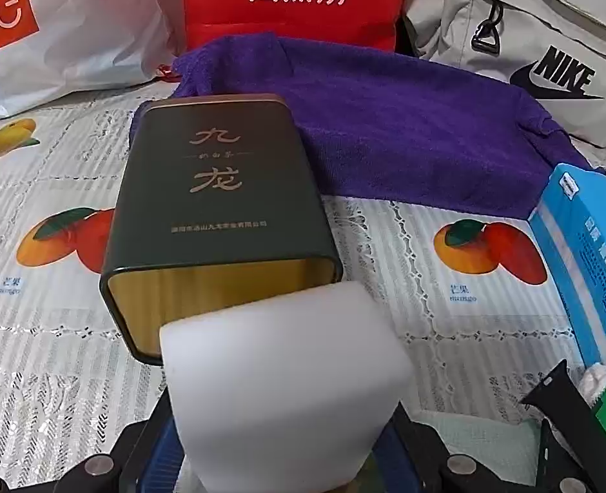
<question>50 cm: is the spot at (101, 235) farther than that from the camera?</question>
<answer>No</answer>
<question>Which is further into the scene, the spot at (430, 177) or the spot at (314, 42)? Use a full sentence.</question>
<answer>Of the spot at (430, 177) and the spot at (314, 42), the one sitting further away is the spot at (314, 42).</answer>
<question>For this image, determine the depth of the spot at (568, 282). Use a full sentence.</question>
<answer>The spot at (568, 282) lies at roughly 20.3 cm from the camera.</answer>
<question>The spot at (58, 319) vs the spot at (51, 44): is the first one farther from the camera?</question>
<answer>No</answer>
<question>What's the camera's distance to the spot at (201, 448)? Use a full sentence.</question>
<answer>The depth of the spot at (201, 448) is 7.0 cm.</answer>
